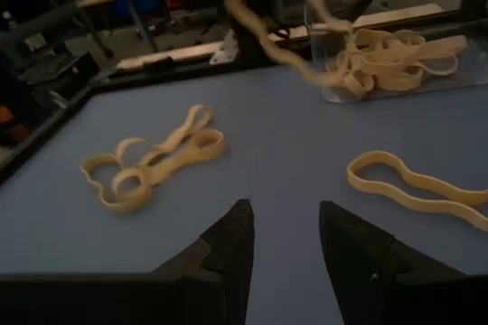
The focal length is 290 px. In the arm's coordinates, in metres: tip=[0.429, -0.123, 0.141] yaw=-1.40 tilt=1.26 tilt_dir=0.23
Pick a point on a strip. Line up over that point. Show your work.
Strip: at (465, 199)
Where the gripper would land: below the image
Offset right in the image ≈ 0.142 m
Offset up in the image ≈ 0.101 m
Image right, in the arm's axes = (cos(yaw), sin(yaw)) = (cos(-1.40), sin(-1.40)) = (0.170, -0.985)
Image up, in the arm's axes = (-sin(yaw), cos(yaw)) = (0.985, 0.170)
Move = offset right × image right + offset up × image up = 0.142 × (0.170, -0.985) + 0.101 × (0.985, 0.170) = (0.124, -0.123) m
New position = tip + move = (0.429, -0.123) + (0.124, -0.123) = (0.553, -0.246) m
Length of the move = √(0.124² + (-0.123)²) = 0.175 m
Lined up already (within 0.02 m)? 0.175 ≥ 0.02, so no
